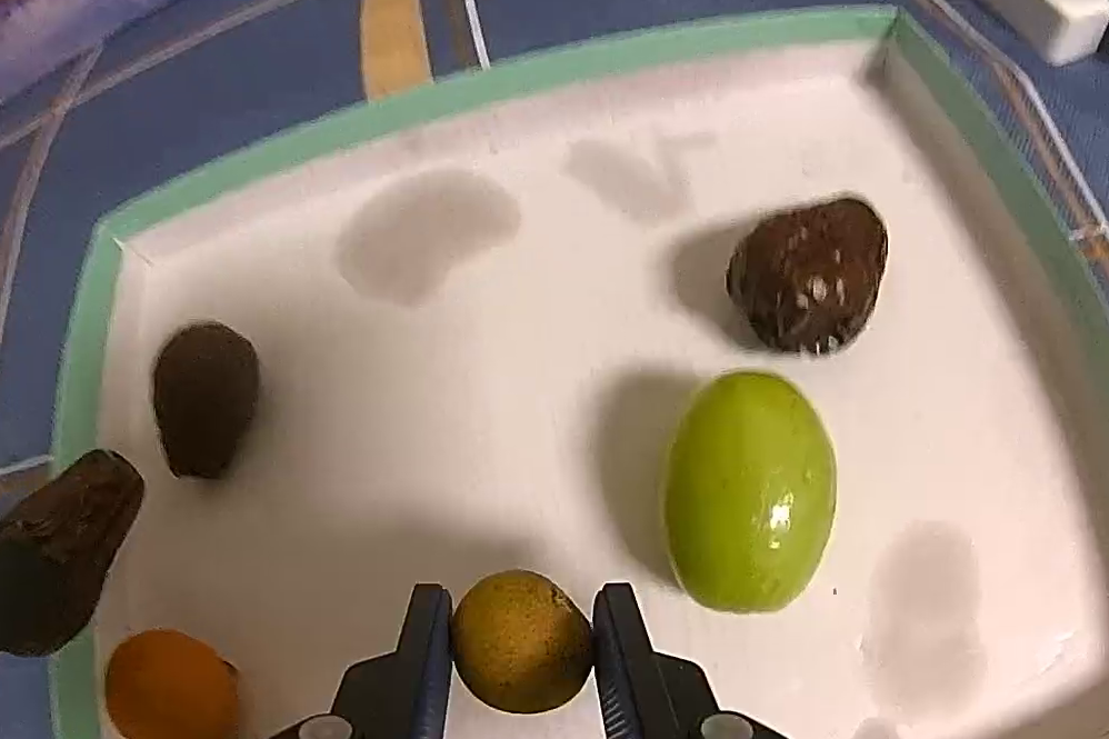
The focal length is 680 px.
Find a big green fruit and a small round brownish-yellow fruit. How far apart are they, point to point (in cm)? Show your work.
Big green fruit: at (749, 491), depth ≈ 12.4 cm
Small round brownish-yellow fruit: at (521, 639), depth ≈ 11.0 cm
Difference across the image ≈ 4.9 cm
Depth difference = 12.4 - 11.0 = 1.4 cm
Straight-line distance = √(difference across the image² + depth difference²) = √(4.9² + 1.4²) = 5.1 cm
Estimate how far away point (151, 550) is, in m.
0.185
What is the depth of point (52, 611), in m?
0.119
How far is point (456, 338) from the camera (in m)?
0.189
